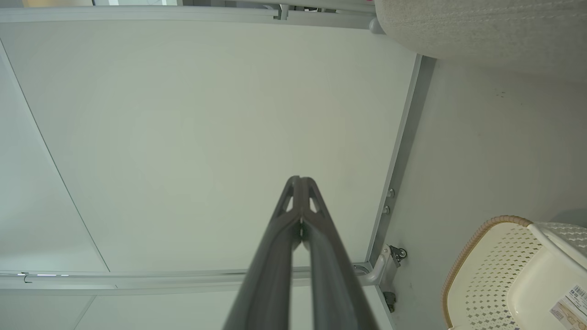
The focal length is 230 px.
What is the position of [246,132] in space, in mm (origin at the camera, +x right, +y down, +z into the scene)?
(-145, -101, 714)

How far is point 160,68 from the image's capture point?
61.6cm

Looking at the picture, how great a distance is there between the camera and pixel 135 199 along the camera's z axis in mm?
801

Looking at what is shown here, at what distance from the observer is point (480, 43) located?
0.196 meters

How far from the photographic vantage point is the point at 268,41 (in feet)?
1.971

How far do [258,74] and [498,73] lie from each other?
1.876ft

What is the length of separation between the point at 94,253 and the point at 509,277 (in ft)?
4.332

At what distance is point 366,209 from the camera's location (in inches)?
34.58

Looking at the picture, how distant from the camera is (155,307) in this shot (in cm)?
80.8

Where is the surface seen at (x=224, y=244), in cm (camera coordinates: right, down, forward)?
(-27.8, 33.0, 92.0)

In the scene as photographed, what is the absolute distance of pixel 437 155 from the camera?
65.5 centimetres

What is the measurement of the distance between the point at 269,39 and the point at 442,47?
0.460 metres

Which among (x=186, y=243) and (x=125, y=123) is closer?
(x=125, y=123)

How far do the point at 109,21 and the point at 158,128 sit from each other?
0.980 feet

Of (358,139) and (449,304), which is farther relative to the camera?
(358,139)

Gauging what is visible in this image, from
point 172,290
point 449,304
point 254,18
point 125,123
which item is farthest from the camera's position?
point 172,290

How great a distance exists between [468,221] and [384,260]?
14.68 inches

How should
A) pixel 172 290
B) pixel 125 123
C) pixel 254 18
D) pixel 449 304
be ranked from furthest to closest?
1. pixel 172 290
2. pixel 125 123
3. pixel 254 18
4. pixel 449 304

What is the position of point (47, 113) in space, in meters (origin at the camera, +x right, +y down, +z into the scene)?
(-0.747, -0.156, 0.644)

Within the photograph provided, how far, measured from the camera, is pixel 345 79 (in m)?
0.653

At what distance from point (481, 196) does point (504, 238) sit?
0.206 metres

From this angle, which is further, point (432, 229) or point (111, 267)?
point (111, 267)

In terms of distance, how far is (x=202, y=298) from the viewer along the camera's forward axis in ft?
2.735
